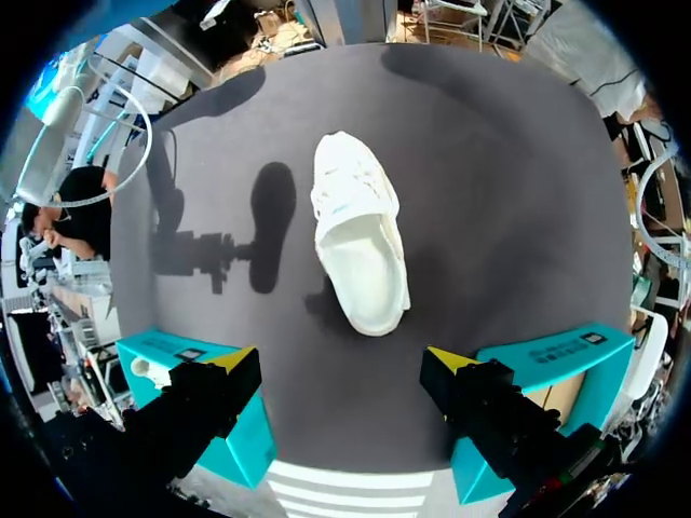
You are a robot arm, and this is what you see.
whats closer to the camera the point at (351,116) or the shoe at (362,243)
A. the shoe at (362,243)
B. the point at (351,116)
A. the shoe at (362,243)
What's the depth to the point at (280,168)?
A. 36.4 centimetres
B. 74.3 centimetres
A. 36.4 centimetres
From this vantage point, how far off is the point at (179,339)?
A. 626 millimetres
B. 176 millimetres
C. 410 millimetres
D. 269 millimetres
C. 410 millimetres
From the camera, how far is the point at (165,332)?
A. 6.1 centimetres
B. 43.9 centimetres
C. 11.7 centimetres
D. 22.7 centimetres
B. 43.9 centimetres
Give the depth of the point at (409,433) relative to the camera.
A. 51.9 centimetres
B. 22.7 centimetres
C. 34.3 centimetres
C. 34.3 centimetres
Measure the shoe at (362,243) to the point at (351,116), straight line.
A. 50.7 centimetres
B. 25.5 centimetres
B. 25.5 centimetres
